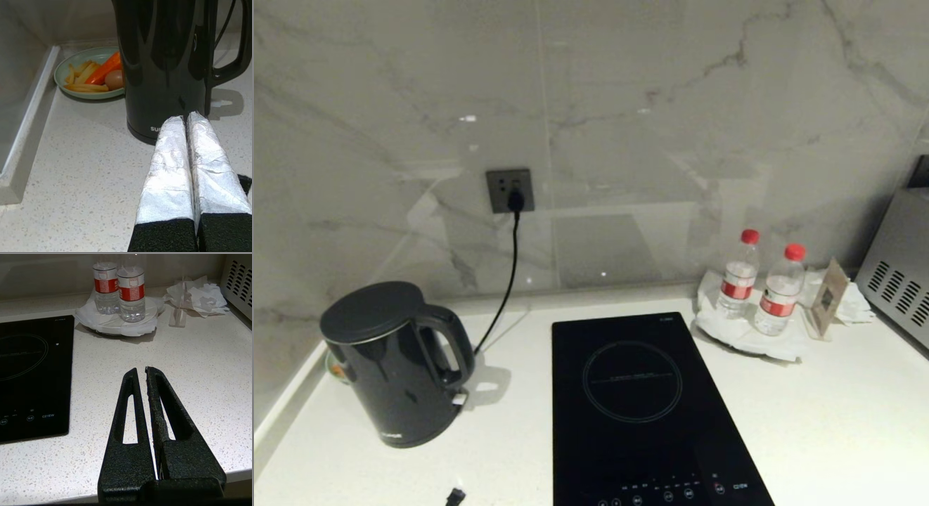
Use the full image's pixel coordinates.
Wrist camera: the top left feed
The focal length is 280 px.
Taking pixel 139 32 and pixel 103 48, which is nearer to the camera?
pixel 139 32

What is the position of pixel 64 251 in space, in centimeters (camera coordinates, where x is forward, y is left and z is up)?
(34.3, 7.3, -15.3)

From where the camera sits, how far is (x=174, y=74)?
374mm

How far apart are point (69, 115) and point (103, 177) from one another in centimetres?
17.1

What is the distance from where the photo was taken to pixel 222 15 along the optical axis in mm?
647

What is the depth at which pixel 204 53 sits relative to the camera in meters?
0.38

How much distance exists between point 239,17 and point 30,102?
0.50 m

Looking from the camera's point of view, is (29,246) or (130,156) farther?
(130,156)

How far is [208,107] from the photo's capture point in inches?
17.71

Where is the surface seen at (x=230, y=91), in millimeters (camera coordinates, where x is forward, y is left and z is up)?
(550, -212, 71)

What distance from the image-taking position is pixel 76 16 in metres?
0.66

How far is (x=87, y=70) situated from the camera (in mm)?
625

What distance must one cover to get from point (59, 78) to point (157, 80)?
30.6cm

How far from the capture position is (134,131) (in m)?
0.47

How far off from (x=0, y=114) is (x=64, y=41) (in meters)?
0.34

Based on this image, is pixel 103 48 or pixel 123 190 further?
pixel 103 48

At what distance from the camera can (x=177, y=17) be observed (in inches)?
12.88
